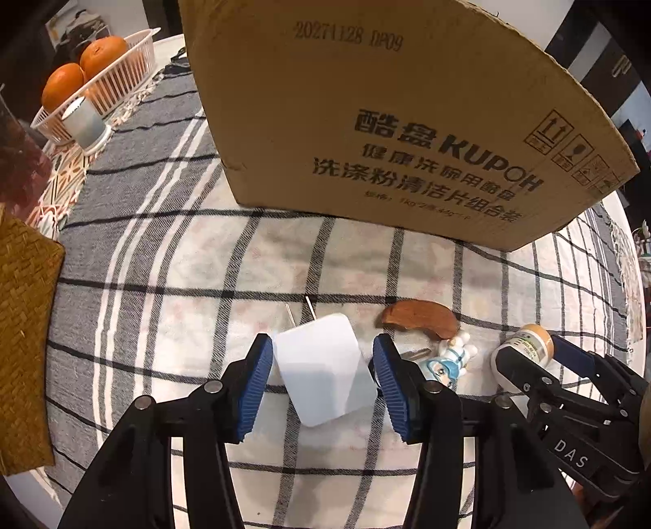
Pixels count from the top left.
point (280, 436) depth:
131 millimeters
3D dist point (228, 281) to the cardboard box at pixel (366, 122):
122 millimeters
proximity winner the cardboard box at pixel (366, 122) vs point (374, 462):
the cardboard box at pixel (366, 122)
point (190, 285) → point (396, 231) length:
149 millimeters
distance camera to point (190, 285):
151 millimeters
straight-line distance point (280, 436) to point (380, 226):
157 millimeters
which nearer point (380, 226) or point (180, 357):
point (180, 357)
viewer distance to point (396, 231):
173 millimeters
